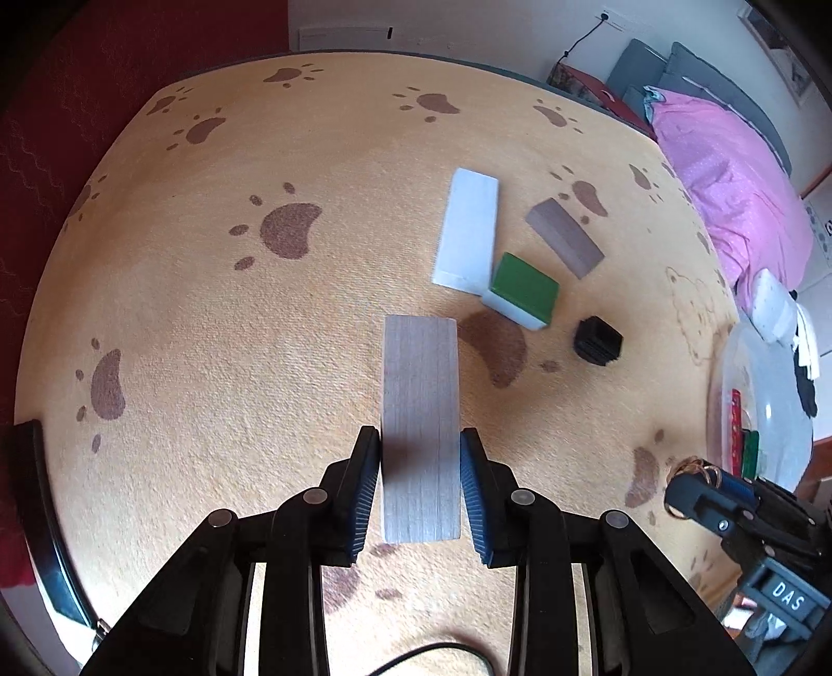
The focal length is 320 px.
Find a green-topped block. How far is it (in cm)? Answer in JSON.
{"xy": [521, 291], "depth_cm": 16.8}
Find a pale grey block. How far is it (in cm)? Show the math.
Location: (420, 378)
Endpoints: (381, 429), (459, 428)
Span in pixels = √((459 − 381)² + (429 − 428)²) = 78 px
Real span ≈ 3.0 cm
Depth = focal length × real span / span in pixels = 320 × 3.0 / 78 = 12.3 cm
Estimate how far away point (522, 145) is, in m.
0.236
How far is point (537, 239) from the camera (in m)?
0.204
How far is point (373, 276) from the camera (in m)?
0.175
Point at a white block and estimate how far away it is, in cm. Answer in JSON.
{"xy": [466, 240], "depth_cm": 17.5}
